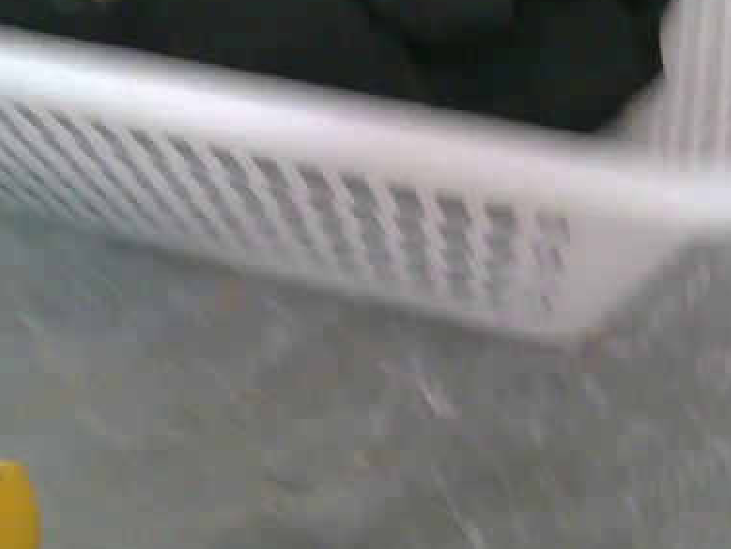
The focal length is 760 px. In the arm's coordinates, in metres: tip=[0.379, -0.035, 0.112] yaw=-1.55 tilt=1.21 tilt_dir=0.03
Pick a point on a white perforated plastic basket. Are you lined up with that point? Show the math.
White perforated plastic basket: pixel (265, 200)
Where the gripper would land if lowered straight down: below the image
Gap right in the image ≈ -0.035 m
Gap up in the image ≈ 0.088 m
Image right, in the arm's axes = (cos(yaw), sin(yaw)) = (cos(-1.55), sin(-1.55)) = (0.021, -1.000)
Image up, in the arm's axes = (-sin(yaw), cos(yaw)) = (1.000, 0.021)
Move = gap right * image right + gap up * image up = -0.035 * (0.021, -1.000) + 0.088 * (1.000, 0.021) = (0.087, 0.037) m
Goal = tip + move = (0.379, -0.035) + (0.087, 0.037) = (0.466, 0.002) m
Distance to move = sqrt(0.087^2 + 0.037^2) = 0.095 m
Lined up (within 0.02 m)? 0.095 >= 0.02, so no
